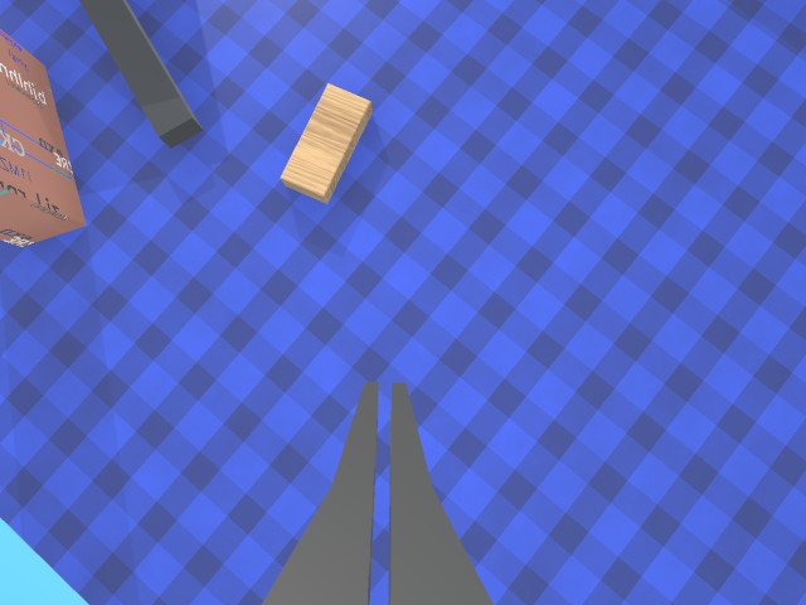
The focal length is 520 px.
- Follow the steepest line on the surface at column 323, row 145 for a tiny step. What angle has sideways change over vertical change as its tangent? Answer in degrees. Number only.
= 90
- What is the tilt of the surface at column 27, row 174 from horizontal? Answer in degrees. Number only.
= 90
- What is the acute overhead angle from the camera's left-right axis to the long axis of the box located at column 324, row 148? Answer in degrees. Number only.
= 65
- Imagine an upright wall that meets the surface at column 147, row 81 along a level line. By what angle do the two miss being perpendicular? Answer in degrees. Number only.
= 0
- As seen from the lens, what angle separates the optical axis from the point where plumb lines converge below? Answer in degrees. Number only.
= 8
